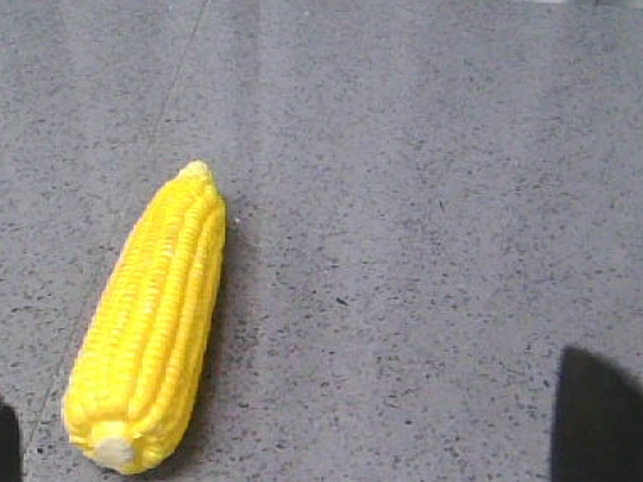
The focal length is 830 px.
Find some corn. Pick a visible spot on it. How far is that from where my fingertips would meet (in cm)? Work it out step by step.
Where the fingertips would meet: at (296, 444), depth ≈ 11.7 cm
Corn: at (132, 388), depth ≈ 30.5 cm
Forward = object depth − fingertip depth = 30.5 − 11.7 = 18.8 cm
Right of the fingertips ≈ -5.5 cm
Down from the fingertips ≈ 3.1 cm
Total distance = √(forward² + right² + down²) = √(18.8² + (-5.5)² + 3.1²) = 19.8 cm
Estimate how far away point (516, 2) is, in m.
0.675
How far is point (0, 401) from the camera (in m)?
0.109
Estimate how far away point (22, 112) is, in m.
0.536
